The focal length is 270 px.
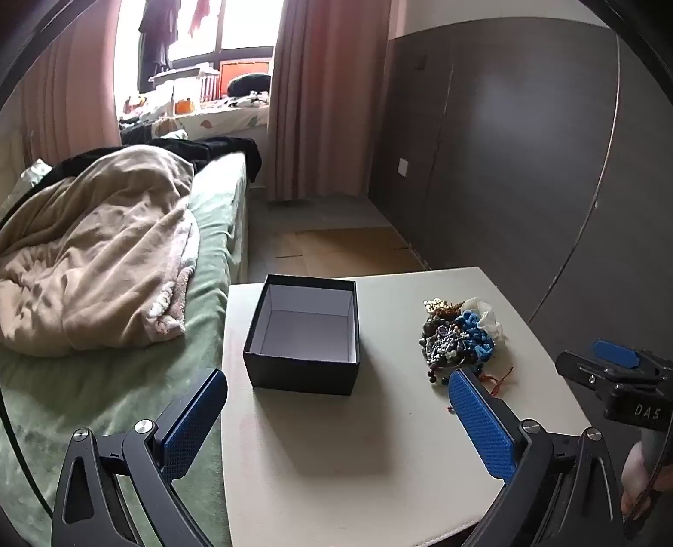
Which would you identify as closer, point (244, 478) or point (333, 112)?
point (244, 478)

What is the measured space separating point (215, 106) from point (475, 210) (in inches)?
68.59

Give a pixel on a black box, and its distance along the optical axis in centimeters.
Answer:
(304, 333), 30.7 centimeters

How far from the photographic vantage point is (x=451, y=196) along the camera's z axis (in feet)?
3.260

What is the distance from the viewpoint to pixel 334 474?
181 mm

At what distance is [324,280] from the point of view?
303mm

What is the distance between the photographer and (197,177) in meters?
0.782

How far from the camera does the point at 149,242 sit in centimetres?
35.7

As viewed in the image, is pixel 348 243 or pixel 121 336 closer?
pixel 121 336

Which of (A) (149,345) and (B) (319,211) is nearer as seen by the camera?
(A) (149,345)

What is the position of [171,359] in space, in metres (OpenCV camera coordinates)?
(-0.195, 0.098, 0.255)

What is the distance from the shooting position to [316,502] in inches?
6.19

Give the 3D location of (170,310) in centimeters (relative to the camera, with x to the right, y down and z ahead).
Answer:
(-21.6, 4.5, 29.3)

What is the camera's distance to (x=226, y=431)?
0.654 ft

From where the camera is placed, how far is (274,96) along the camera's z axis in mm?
1191

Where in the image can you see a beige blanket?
(94, 260)

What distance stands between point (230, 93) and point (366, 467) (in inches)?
79.04

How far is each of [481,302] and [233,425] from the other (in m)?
0.338

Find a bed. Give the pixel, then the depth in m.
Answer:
(119, 380), 0.213 m

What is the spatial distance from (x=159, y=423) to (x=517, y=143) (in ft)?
3.135
